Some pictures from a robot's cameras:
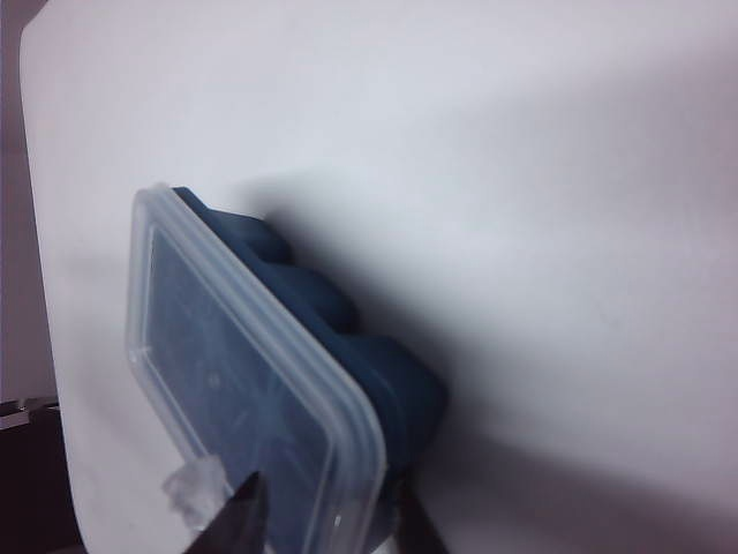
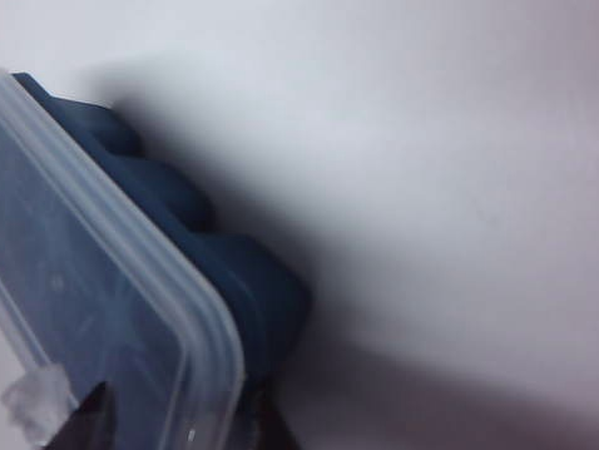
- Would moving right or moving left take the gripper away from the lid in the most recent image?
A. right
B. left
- A.
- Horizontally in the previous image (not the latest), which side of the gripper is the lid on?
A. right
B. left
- B.
